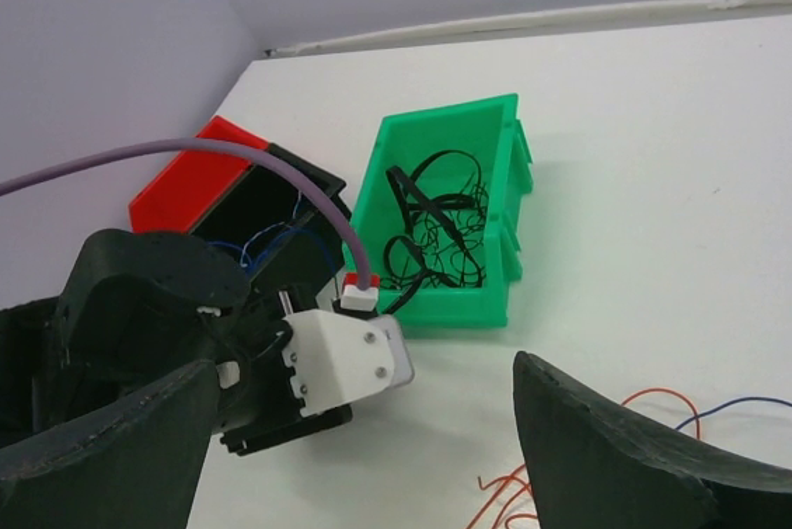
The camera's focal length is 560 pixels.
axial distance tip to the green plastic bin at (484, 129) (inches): 12.4
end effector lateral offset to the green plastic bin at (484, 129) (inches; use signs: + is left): -3.5
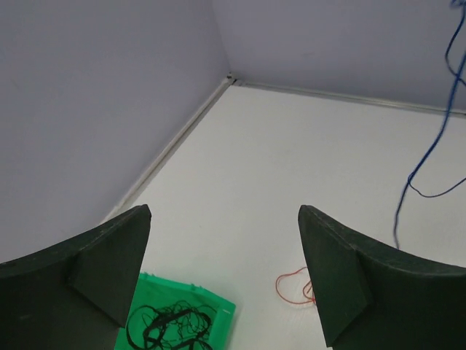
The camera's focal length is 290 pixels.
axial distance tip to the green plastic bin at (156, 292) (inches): 3.0
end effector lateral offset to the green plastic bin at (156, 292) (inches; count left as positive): +5.1
